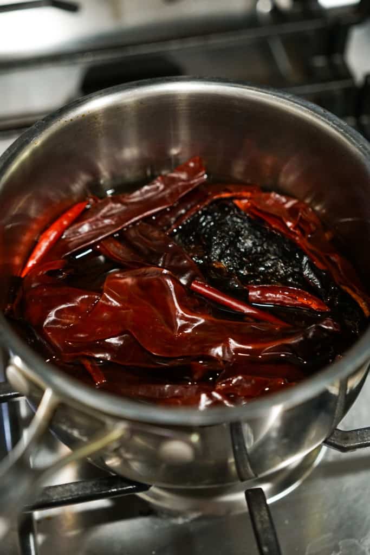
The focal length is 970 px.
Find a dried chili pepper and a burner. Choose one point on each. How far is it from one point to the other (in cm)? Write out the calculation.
Dried chili pepper: at (132, 206), depth ≈ 54.2 cm
Burner: at (231, 494), depth ≈ 48.5 cm
Offset in the image plane ≈ 15.7 cm
Depth offset = 54.2 − 48.5 = 5.7 cm
Total distance = √(offset in the image plane² + depth offset²) = √(15.7² + 5.7²) = 16.7 cm
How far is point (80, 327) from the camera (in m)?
0.479
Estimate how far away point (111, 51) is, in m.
0.634
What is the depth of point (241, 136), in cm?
54.1
